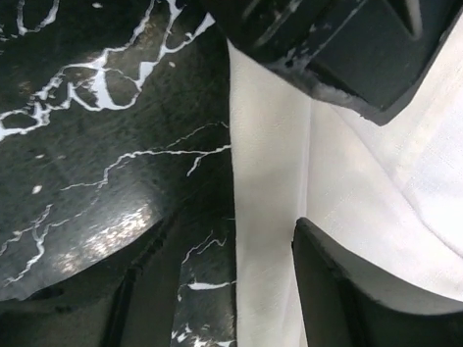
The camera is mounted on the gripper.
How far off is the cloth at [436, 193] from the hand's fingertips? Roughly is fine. Around 10 cm
